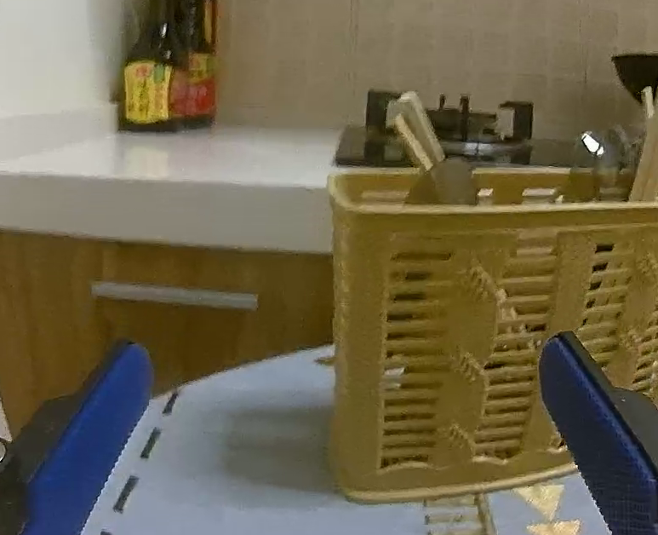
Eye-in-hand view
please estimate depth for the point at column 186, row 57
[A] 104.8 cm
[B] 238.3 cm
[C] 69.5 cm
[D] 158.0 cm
[C]
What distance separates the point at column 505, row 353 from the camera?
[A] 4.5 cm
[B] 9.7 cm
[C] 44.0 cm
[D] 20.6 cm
[D]
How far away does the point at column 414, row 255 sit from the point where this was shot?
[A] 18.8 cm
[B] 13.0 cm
[A]
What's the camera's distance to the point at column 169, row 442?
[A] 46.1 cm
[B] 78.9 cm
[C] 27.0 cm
[C]
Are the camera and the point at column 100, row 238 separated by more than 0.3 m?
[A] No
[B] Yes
[B]
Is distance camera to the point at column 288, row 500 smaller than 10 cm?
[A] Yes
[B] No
[B]
